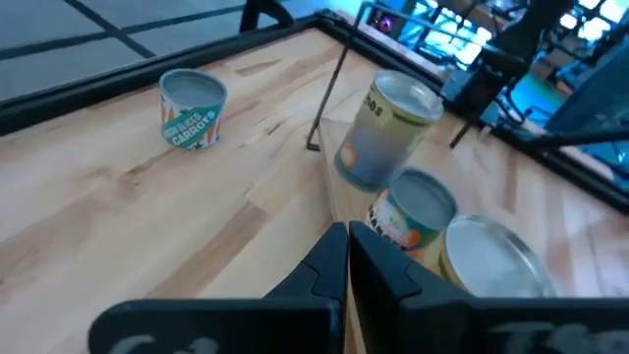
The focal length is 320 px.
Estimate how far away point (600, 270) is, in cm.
44.7
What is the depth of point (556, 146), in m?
0.589
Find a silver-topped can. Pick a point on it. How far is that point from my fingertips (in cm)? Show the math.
Where the fingertips would meet: at (347, 235), depth ≈ 11.0 cm
Silver-topped can: at (193, 89), depth ≈ 32.8 cm
Forward = object depth - fingertip depth = 32.8 - 11.0 = 21.8 cm
Right of the fingertips ≈ -13.9 cm
Down from the fingertips ≈ -11.2 cm
Total distance = sqrt(forward^2 + right^2 + down^2) = sqrt(21.8^2 + (-13.9)^2 + (-11.2)^2) = 28.2 cm
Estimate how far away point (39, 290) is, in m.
0.214
